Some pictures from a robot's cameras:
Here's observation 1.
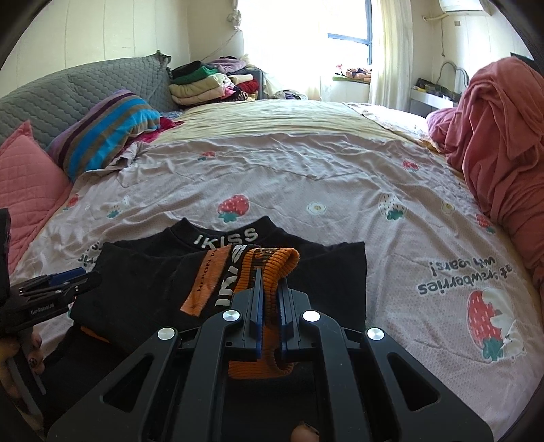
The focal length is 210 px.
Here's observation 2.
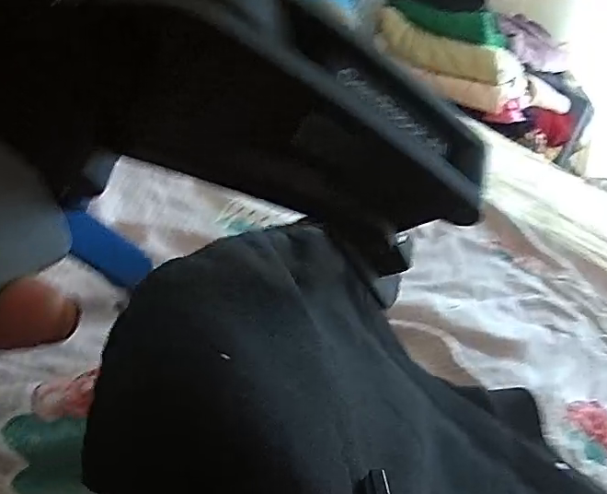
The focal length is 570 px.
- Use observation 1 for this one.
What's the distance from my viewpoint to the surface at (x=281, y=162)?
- 19.2in.
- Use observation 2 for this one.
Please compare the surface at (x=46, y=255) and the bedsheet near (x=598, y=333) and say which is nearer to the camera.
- That's the surface at (x=46, y=255).
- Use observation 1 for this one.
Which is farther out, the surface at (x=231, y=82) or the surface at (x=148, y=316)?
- It's the surface at (x=231, y=82).
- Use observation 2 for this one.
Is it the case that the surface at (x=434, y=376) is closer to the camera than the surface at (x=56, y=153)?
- Nope
